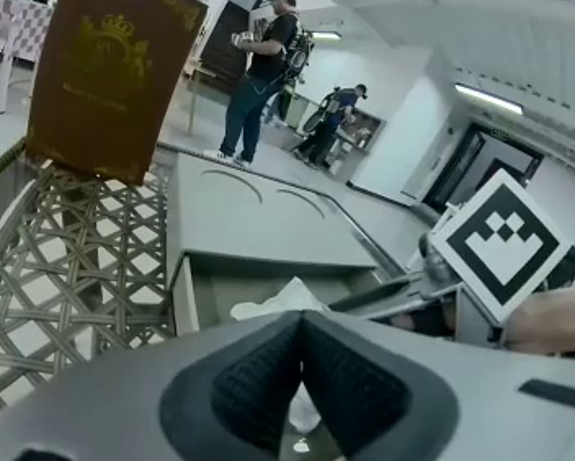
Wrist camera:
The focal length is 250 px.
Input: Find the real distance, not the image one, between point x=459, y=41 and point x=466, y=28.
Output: about 1.3 ft
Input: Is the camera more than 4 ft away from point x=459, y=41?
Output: yes
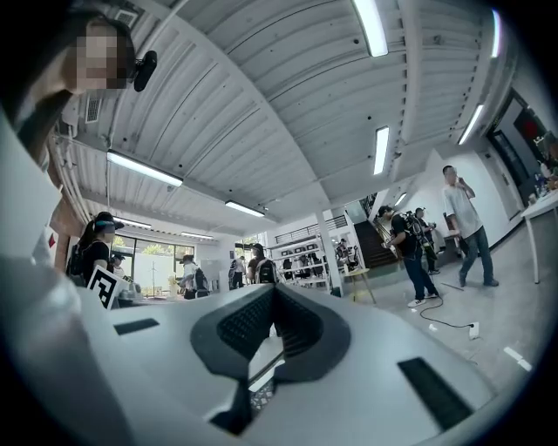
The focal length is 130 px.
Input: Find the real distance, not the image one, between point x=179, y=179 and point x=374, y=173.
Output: about 11.5 ft
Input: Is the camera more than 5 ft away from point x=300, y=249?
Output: yes
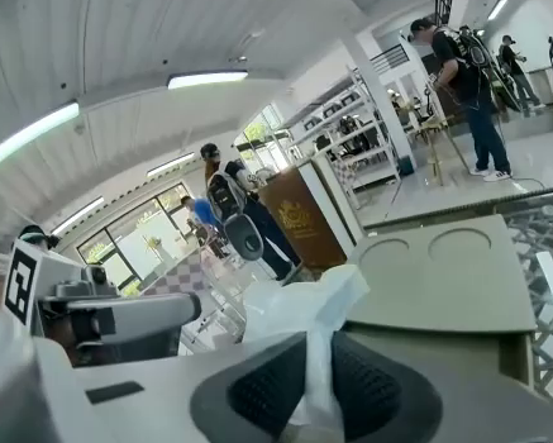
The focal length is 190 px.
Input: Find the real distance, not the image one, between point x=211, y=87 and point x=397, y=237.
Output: about 12.2 ft
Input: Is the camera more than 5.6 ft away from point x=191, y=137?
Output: yes
